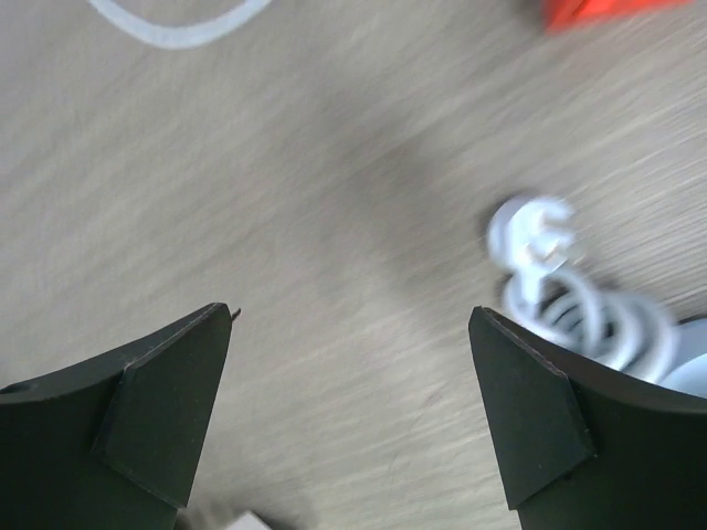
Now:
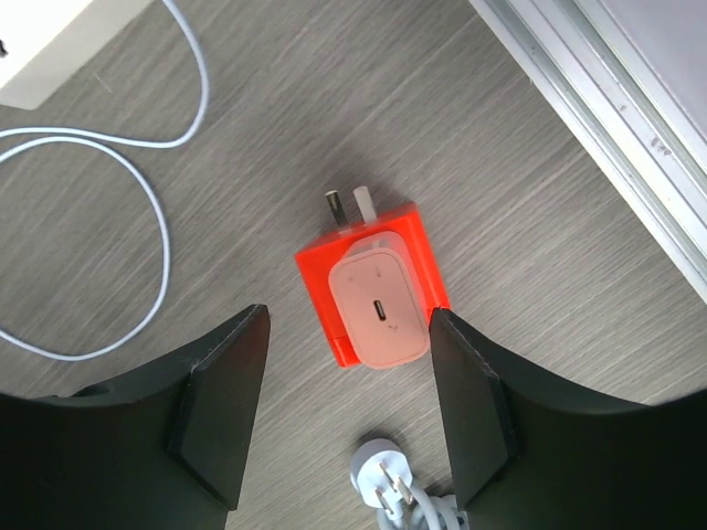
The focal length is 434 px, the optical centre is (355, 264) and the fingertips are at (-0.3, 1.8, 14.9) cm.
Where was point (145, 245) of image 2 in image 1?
out of view
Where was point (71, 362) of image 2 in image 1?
[162, 51]
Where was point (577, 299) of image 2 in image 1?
out of view
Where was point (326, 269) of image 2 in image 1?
out of view
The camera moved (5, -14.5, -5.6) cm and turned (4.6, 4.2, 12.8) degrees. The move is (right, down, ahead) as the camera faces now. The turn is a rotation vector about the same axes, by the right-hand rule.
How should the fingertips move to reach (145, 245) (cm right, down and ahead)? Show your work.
Same point in image 1: out of view, so can't triangulate
Depth ≈ 26.6 cm
Right of the camera = (x - centre x) · depth / focal length = (145 - 355) · 26.6 / 434 = -12.9 cm
Down from the camera = (y - centre y) · depth / focal length = (245 - 264) · 26.6 / 434 = -1.2 cm
Offset = (right, down, depth) - fingertips = (-12.9, -1.2, 26.6) - (-0.3, 1.8, 14.9) = (-12.6, -3.0, 11.7) cm
Between the fingers? no
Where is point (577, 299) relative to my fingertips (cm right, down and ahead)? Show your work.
Same point in image 1: out of view, so can't triangulate
Depth ≈ 24.1 cm
Right of the camera = (x - centre x) · depth / focal length = (577 - 355) · 24.1 / 434 = 12.3 cm
Down from the camera = (y - centre y) · depth / focal length = (299 - 264) · 24.1 / 434 = 1.9 cm
Offset = (right, down, depth) - fingertips = (12.3, 1.9, 24.1) - (-0.3, 1.8, 14.9) = (12.6, 0.1, 9.2) cm
Between the fingers? no
